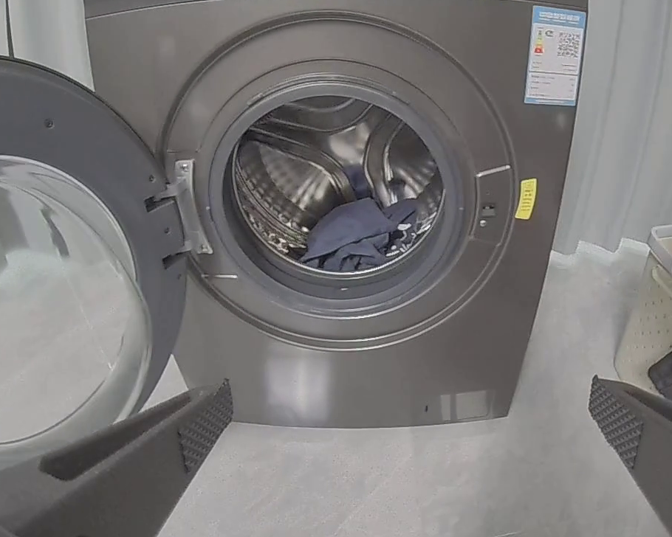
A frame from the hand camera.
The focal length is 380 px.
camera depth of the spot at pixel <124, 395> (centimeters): 38.3
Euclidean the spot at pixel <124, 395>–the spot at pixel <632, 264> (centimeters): 138.1
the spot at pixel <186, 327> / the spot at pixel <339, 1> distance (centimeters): 51.3
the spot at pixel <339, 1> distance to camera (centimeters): 32.5
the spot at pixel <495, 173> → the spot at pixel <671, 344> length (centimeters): 48.6
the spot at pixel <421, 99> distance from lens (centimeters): 38.5
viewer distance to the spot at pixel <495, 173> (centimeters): 42.1
